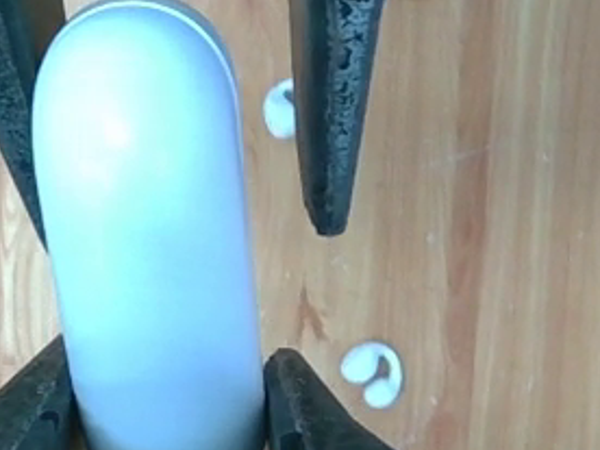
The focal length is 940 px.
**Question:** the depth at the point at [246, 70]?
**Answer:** 0.388 metres

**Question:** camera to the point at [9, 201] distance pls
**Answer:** 0.392 metres

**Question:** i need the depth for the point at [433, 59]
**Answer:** 0.389 metres

